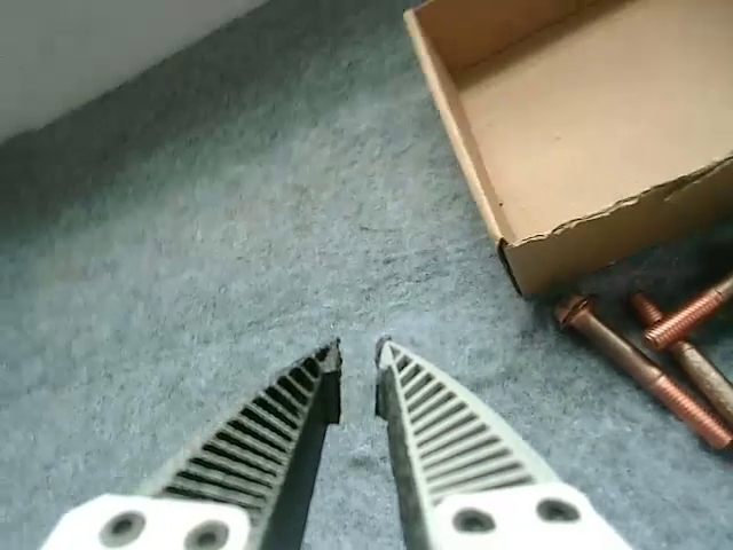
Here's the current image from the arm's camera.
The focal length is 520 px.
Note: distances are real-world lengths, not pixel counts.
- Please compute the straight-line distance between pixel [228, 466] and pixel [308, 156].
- Approx. 10.6 in
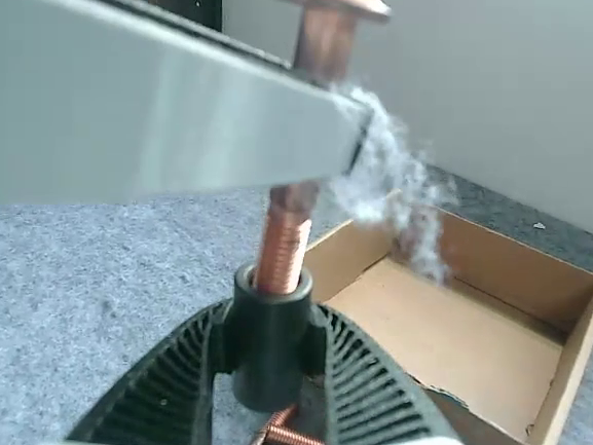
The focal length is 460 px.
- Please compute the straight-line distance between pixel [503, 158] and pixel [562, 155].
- Approx. 2.2 in
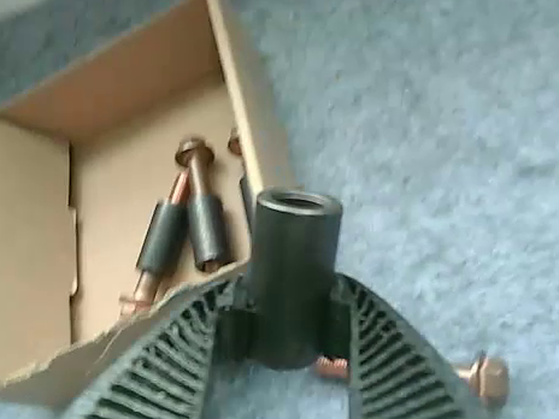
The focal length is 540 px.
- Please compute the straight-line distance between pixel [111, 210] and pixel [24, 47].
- Approx. 7.8 in
